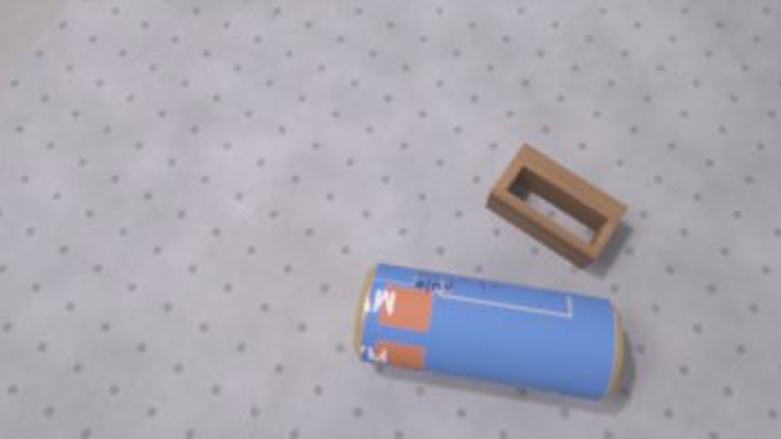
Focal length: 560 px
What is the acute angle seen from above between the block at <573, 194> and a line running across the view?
36 degrees
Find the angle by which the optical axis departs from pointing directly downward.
17 degrees
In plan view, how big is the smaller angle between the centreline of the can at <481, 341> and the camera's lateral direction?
10 degrees
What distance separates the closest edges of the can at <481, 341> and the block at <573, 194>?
20 mm
